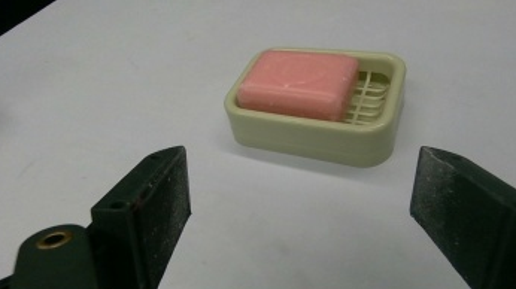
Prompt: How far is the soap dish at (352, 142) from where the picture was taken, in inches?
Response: Close to 8.1 inches.

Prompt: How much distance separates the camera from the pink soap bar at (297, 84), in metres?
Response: It's roughly 0.219 metres from the lens.

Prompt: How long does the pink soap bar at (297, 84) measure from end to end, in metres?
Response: 0.076 metres end to end.

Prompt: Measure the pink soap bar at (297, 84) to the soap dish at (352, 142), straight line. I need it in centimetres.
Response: It's about 5.4 centimetres.

